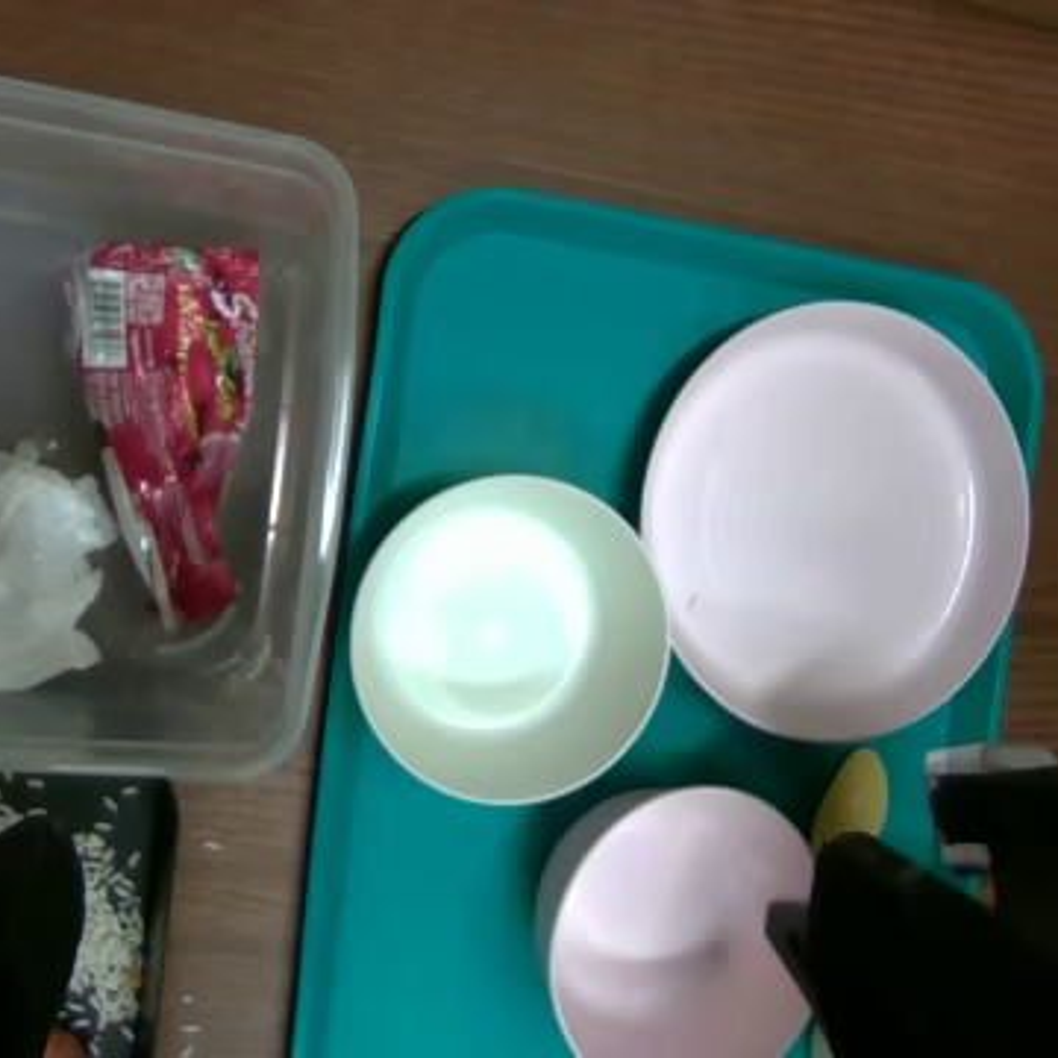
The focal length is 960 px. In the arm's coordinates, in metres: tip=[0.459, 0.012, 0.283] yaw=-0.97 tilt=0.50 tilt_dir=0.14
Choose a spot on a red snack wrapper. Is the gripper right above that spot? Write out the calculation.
Red snack wrapper: at (163, 298)
Spot straight below the gripper: (291, 634)
Gap right in the image ≈ -0.041 m
Gap up in the image ≈ 0.113 m
Image right, in the arm's axes = (cos(yaw), sin(yaw)) = (cos(-0.97), sin(-0.97)) = (0.565, -0.825)
Image up, in the arm's axes = (-sin(yaw), cos(yaw)) = (0.825, 0.565)
Move = gap right × image right + gap up × image up = -0.041 × (0.565, -0.825) + 0.113 × (0.825, 0.565) = (0.070, 0.098) m
New position = tip + move = (0.459, 0.012) + (0.070, 0.098) = (0.529, 0.110) m
Length of the move = √(0.070² + 0.098²) = 0.120 m
Lined up (within 0.02 m)? 0.120 ≥ 0.02, so no
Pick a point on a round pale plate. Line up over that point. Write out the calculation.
Round pale plate: at (836, 495)
Spot straight below the gripper: (291, 634)
Gap right in the image ≈ 0.244 m
Gap up in the image ≈ 0.048 m
Image right, in the arm's axes = (cos(yaw), sin(yaw)) = (cos(-0.97), sin(-0.97)) = (0.565, -0.825)
Image up, in the arm's axes = (-sin(yaw), cos(yaw)) = (0.825, 0.565)
Move = gap right × image right + gap up × image up = 0.244 × (0.565, -0.825) + 0.048 × (0.825, 0.565) = (0.177, -0.174) m
New position = tip + move = (0.459, 0.012) + (0.177, -0.174) = (0.636, -0.162) m
Length of the move = √(0.177² + (-0.174)²) = 0.248 m
Lined up before moving (within 0.02 m)? 0.248 ≥ 0.02, so no
